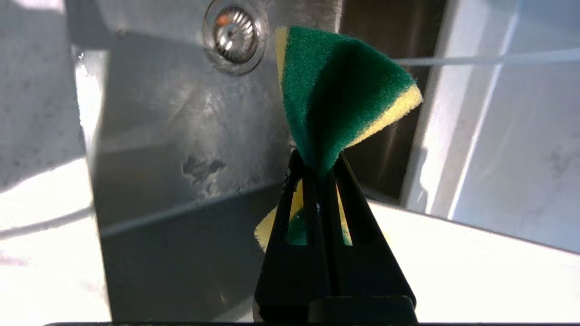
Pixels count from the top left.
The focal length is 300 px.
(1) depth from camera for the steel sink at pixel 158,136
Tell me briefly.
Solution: In camera coordinates, the steel sink at pixel 158,136 has a depth of 0.403 m.
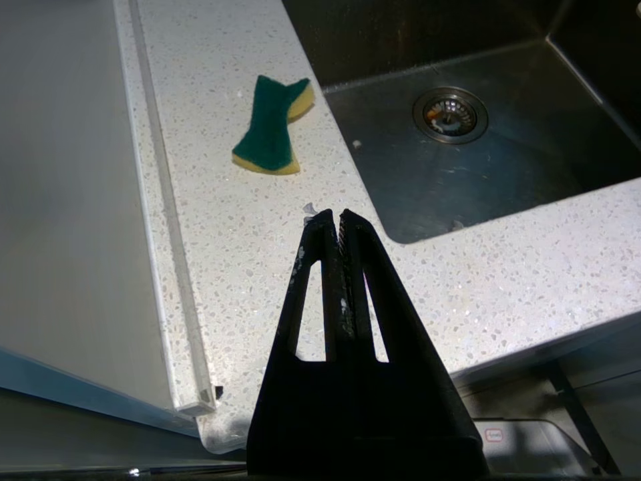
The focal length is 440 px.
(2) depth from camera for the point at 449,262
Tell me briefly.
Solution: In camera coordinates, the point at 449,262 has a depth of 0.308 m.
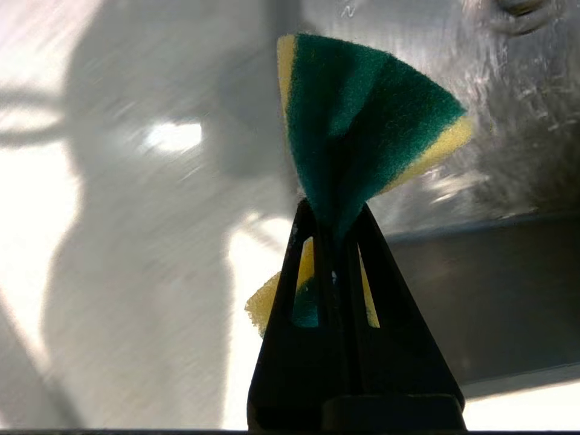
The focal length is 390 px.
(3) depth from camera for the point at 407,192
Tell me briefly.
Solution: In camera coordinates, the point at 407,192 has a depth of 0.440 m.
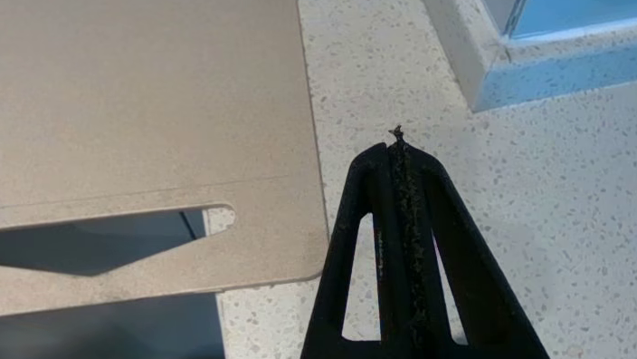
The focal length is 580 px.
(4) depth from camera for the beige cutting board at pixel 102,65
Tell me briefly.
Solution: In camera coordinates, the beige cutting board at pixel 102,65 has a depth of 0.381 m.
